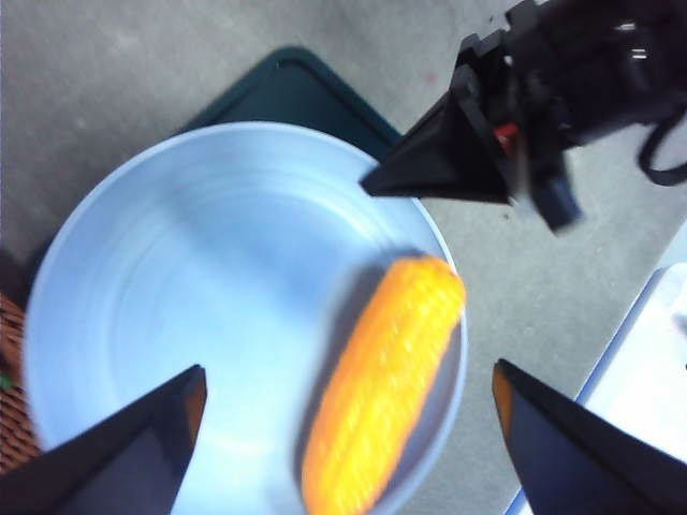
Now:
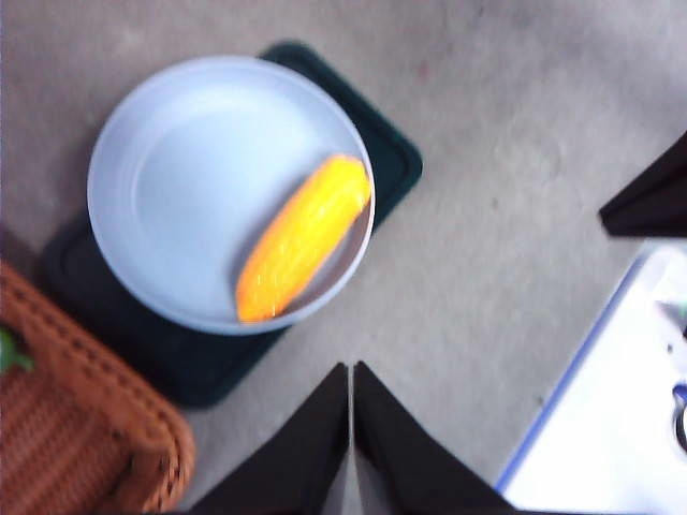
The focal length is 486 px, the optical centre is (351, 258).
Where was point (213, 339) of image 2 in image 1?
hidden
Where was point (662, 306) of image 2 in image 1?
[680, 320]
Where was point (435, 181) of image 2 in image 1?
hidden
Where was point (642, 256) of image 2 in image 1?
[659, 272]
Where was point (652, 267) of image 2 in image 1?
[668, 284]
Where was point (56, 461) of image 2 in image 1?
hidden
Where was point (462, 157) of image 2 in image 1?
hidden
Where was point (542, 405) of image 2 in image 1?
hidden
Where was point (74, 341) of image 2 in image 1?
hidden
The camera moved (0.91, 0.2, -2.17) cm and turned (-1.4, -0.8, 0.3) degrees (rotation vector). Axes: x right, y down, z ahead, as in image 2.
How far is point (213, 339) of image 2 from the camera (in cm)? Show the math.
In image 1: hidden, so can't triangulate
Depth ≈ 35.1 cm
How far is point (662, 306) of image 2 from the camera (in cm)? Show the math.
In image 1: (680, 320)
Lens distortion: small
Without the rotation = (680, 320) rotated by (1.4, 0.8, -0.3) degrees = (689, 307)
Disparity in x = 689 − 662 = 27 px
Pixels from centre = 689 − 351 = 338 px
Depth = (focal length × move right − pixels from centre × move ahead) / disparity = (486 × 0.91 − 338 × (-2.17)) / 27 = (442.26 − (-733.46)) / 27 = 1175.72 / 27 = 43.5 cm
